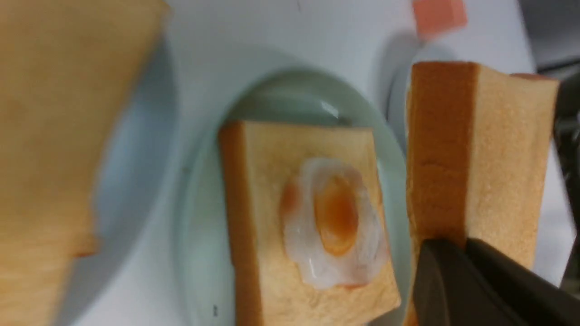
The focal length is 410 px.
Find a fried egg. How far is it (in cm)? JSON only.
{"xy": [335, 218], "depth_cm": 21.3}
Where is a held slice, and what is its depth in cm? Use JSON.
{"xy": [480, 149], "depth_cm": 10.9}
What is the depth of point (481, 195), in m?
0.112
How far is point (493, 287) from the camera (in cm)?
9.3
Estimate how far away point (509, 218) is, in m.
0.131
